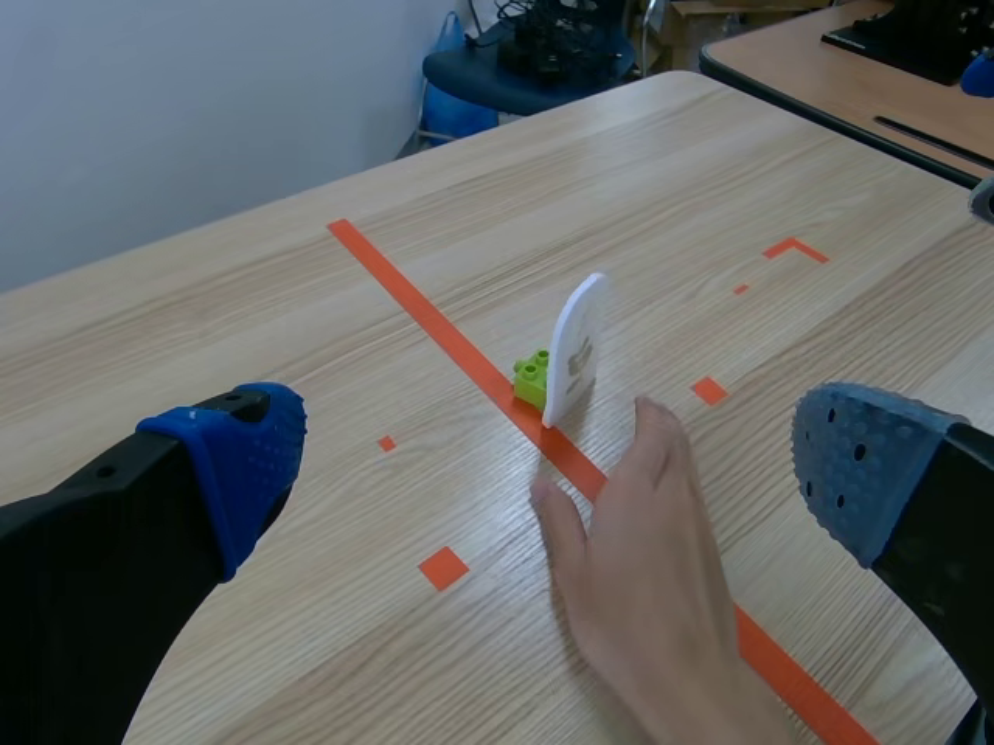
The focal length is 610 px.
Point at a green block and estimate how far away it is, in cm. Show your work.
Position in the image: (530, 371)
Edges: (531, 356), (531, 404)
Size in pixels = 404 - 356 = 48 px
Physical size ≈ 3.1 cm
Depth = focal length * physical size / size in pixels = 610 * 3.1 / 48 = 39.4 cm
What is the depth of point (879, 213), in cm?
57.0
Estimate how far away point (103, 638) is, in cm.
7.0
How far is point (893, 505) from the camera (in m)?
0.086
